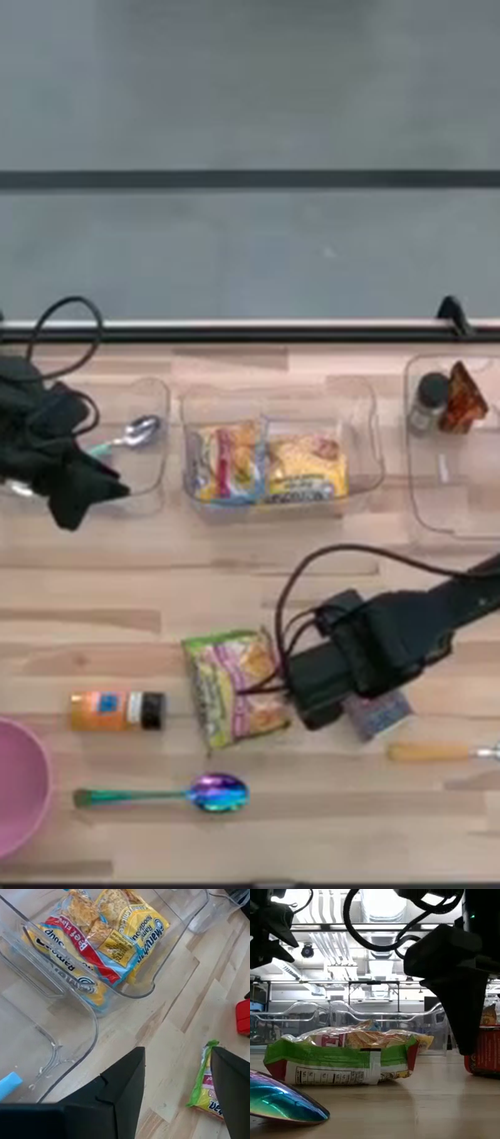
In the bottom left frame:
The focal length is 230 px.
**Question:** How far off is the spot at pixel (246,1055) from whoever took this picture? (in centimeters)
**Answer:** 40.6 cm

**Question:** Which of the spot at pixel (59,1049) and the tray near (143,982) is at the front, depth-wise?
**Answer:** The spot at pixel (59,1049)

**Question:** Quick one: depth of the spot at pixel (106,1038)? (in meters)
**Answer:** 0.302 m

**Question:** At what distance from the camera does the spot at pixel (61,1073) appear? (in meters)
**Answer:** 0.268 m

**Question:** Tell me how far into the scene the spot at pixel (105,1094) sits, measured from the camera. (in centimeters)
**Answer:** 6.3 cm

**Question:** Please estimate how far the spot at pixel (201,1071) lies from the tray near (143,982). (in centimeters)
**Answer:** 16.2 cm

